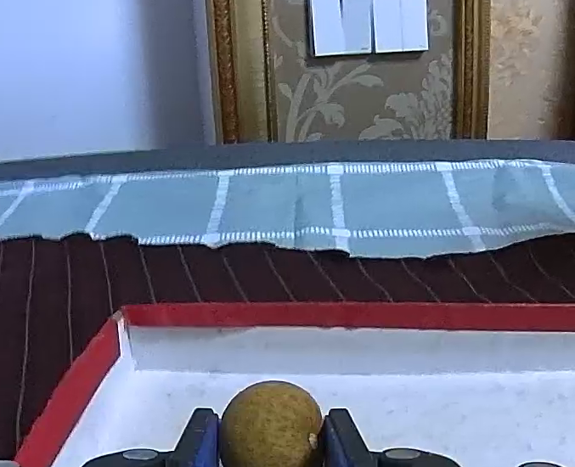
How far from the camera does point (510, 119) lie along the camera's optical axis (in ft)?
3.296

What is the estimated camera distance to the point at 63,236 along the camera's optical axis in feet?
1.374

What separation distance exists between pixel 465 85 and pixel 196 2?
404 millimetres

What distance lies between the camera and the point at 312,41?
815mm

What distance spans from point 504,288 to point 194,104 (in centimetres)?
63.5

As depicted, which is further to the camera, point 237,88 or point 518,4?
point 518,4

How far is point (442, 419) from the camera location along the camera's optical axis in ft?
0.827

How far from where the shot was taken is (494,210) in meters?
0.460

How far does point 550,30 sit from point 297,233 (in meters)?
0.770

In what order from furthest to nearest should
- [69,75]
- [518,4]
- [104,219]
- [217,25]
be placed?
1. [518,4]
2. [69,75]
3. [217,25]
4. [104,219]

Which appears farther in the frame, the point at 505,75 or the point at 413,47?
the point at 505,75

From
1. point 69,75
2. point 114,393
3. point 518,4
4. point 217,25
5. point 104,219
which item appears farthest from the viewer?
point 518,4

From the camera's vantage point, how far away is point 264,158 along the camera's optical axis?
0.572m

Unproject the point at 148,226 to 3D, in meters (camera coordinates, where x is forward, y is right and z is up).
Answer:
(0.450, -0.100, 0.006)

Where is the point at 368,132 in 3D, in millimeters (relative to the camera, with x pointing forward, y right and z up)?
(891, 114, 143)

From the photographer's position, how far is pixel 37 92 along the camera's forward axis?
824 mm

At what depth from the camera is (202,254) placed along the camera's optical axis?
0.399 m

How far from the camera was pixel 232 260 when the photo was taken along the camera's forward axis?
39.0 cm

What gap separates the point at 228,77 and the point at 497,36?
45.3 cm

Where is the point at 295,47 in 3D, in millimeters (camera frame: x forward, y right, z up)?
(812, 12, 245)

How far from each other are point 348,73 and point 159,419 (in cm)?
67.6

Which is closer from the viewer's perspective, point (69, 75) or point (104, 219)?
point (104, 219)

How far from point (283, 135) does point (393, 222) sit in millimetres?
433
